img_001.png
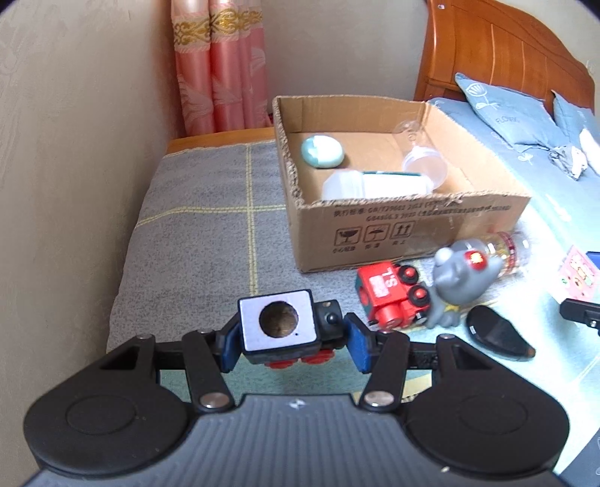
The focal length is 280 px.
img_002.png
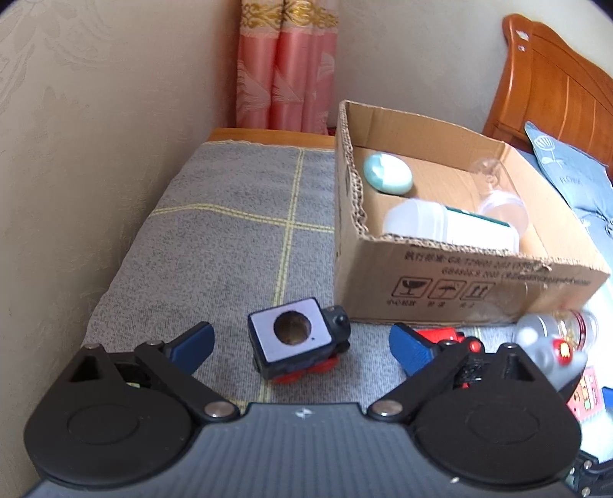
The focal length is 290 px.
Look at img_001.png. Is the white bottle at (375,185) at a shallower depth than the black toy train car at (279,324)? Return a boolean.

false

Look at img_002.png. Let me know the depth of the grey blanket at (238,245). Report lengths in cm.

Roughly 22.1 cm.

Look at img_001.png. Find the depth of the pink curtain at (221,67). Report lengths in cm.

It's 42.5 cm away.

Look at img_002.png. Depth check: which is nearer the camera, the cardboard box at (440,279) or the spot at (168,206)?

The cardboard box at (440,279) is in front.

